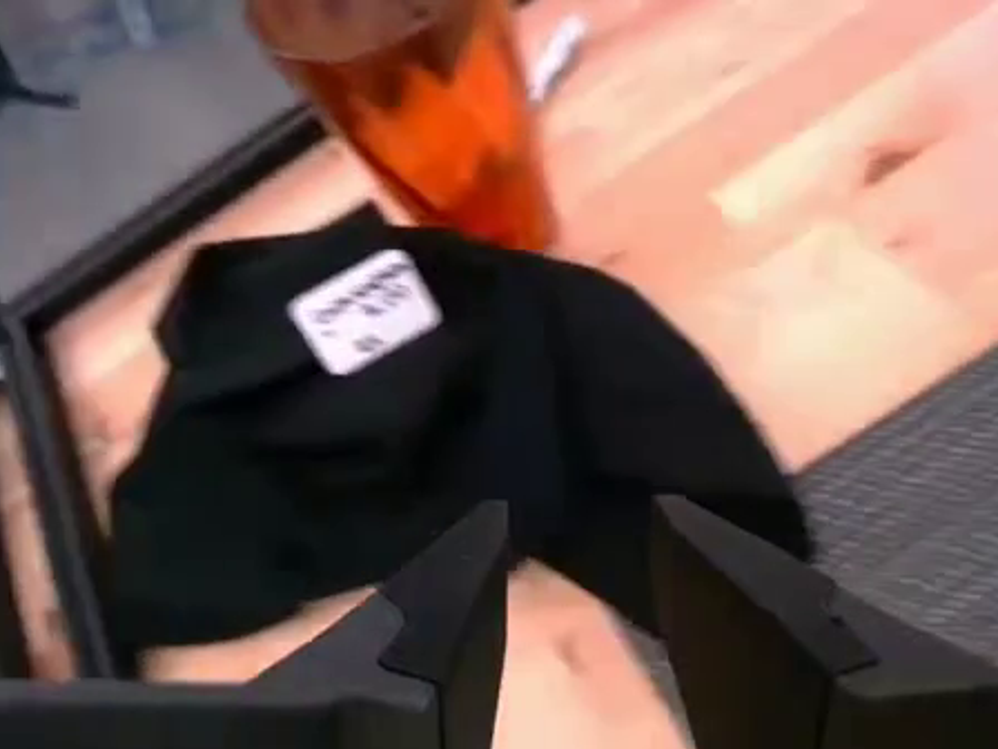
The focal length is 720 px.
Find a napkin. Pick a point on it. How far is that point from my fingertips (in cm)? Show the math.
Where the fingertips would meet: pixel (581, 534), depth: about 11.0 cm
Napkin: pixel (462, 402), depth: about 28.4 cm
Forward = object depth - fingertip depth = 28.4 - 11.0 = 17.4 cm
Right of the fingertips: about -3.0 cm
Down from the fingertips: about -2.1 cm
Straight-line distance = sqrt(forward^2 + right^2 + down^2) = sqrt(17.4^2 + (-3.0)^2 + (-2.1)^2) = 17.8 cm
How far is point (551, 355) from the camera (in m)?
0.29
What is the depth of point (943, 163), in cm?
32.7
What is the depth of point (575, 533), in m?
0.29
